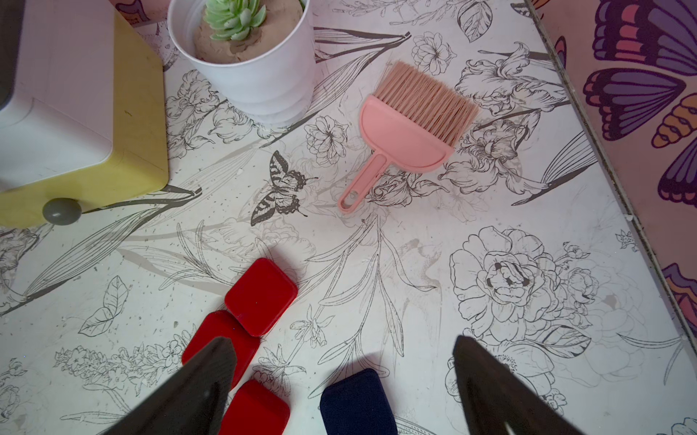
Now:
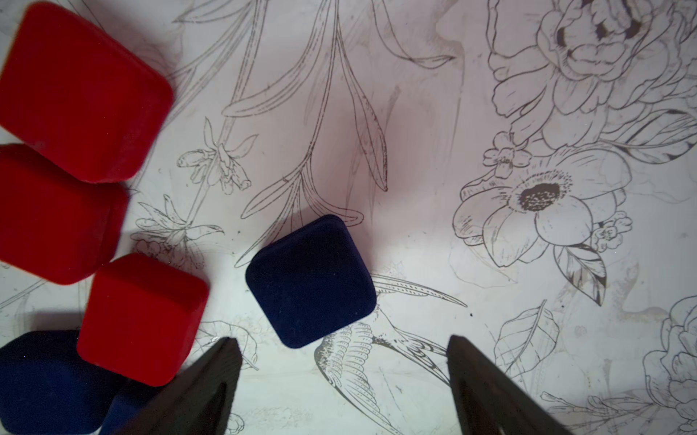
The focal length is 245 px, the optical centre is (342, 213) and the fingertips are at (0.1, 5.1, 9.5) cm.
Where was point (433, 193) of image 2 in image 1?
[431, 361]
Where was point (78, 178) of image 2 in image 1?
[248, 333]
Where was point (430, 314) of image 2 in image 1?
out of view
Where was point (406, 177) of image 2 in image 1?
[414, 349]
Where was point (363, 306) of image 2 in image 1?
[390, 432]
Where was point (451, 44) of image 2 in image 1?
[433, 280]
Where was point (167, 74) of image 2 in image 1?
[296, 282]
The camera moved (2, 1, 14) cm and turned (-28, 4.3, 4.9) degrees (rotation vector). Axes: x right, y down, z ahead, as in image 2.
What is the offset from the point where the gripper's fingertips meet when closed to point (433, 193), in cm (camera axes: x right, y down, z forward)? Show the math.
Same point in image 1: (431, 361)
Lens distortion: small
With the camera's turn undone = (431, 361) rotated by (28, -4.3, -4.9) degrees = (406, 219)
Disparity in x = 406 - 433 = -27 px
Pixels from centre = 406 - 342 = 64 px
Depth = (focal length × move right - pixels from centre × move ahead) / disparity = (245 × 2 - 64 × 14) / (-27) = (490 - 896) / (-27) = -406 / (-27) = 15.0 cm
Right of the camera = (x - centre x) × depth / focal length = (433 - 342) × 15.0 / 245 = 5.6 cm
Down from the camera = (y - centre y) × depth / focal length = (193 - 213) × 15.0 / 245 = -1.2 cm
Offset = (right, down, depth) - fingertips = (5.6, -1.2, 15.0) - (0.1, 5.1, 9.5) = (5.5, -6.3, 5.5) cm
Is that point where the fingertips would close? no
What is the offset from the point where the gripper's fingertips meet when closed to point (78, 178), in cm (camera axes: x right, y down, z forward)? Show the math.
Same point in image 1: (248, 333)
Lens distortion: small
With the camera's turn undone = (248, 333) rotated by (28, -4.3, -4.9) degrees = (243, 214)
Disparity in x = 243 - 78 = 165 px
Pixels from centre = 243 - 342 = -99 px
Depth = (focal length × move right - pixels from centre × move ahead) / disparity = (245 × 2 - (-99) × 14) / 165 = (490 - (-1386)) / 165 = 1876 / 165 = 11.4 cm
Right of the camera = (x - centre x) × depth / focal length = (78 - 342) × 11.4 / 245 = -12.3 cm
Down from the camera = (y - centre y) × depth / focal length = (178 - 213) × 11.4 / 245 = -1.6 cm
Offset = (right, down, depth) - fingertips = (-12.3, -1.6, 11.4) - (0.1, 5.1, 9.5) = (-12.4, -6.7, 1.9) cm
Is that point where the fingertips would close? no
